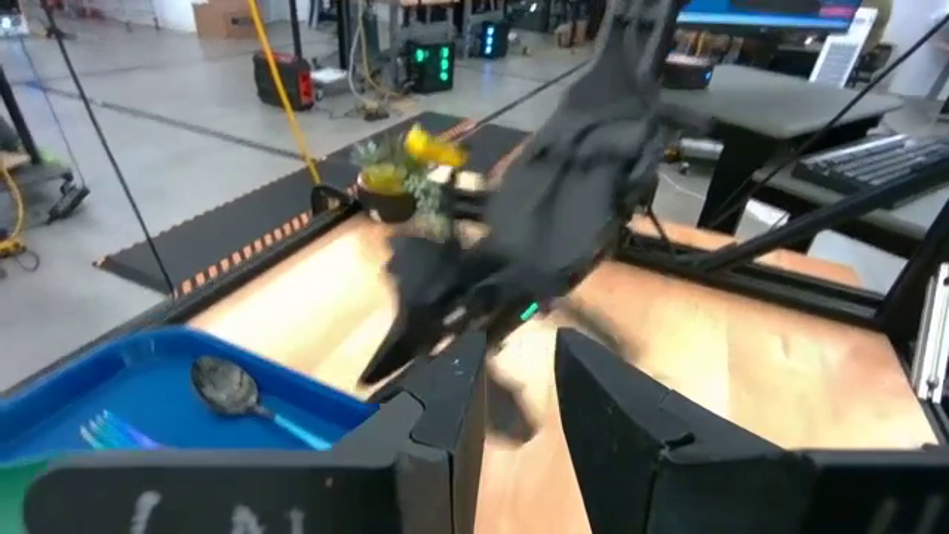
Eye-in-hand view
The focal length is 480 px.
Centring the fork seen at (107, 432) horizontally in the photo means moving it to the right.
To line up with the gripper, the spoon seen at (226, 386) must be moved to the right in this image.
